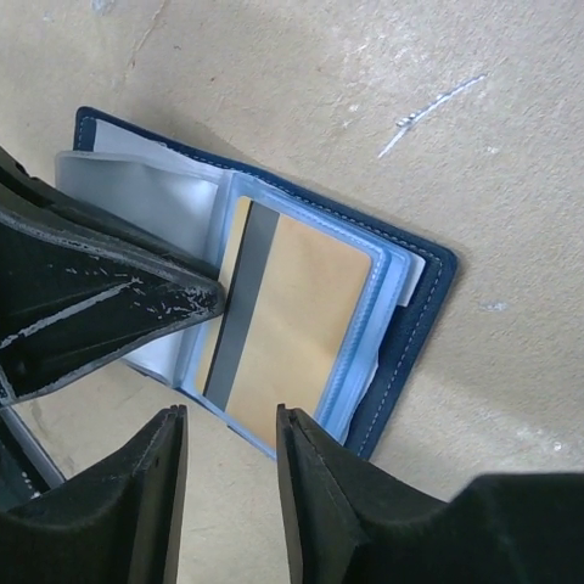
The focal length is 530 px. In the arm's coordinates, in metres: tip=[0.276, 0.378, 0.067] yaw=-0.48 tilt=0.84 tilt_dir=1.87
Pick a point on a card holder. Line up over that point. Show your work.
Card holder: at (406, 329)
Spot straight below the gripper: (318, 381)
Error right in the image ≈ 0.030 m
Error up in the image ≈ 0.022 m
Image right, in the arm's axes = (cos(yaw), sin(yaw)) = (cos(-0.48), sin(-0.48)) = (0.887, -0.462)
Image up, in the arm's axes = (-sin(yaw), cos(yaw)) = (0.462, 0.887)
Move = error right × image right + error up × image up = 0.030 × (0.887, -0.462) + 0.022 × (0.462, 0.887) = (0.037, 0.006) m
Goal = tip + move = (0.276, 0.378) + (0.037, 0.006) = (0.313, 0.384) m
Length of the move = √(0.037² + 0.006²) = 0.037 m
Lined up before the move (within 0.02 m)? 0.037 ≥ 0.02, so no
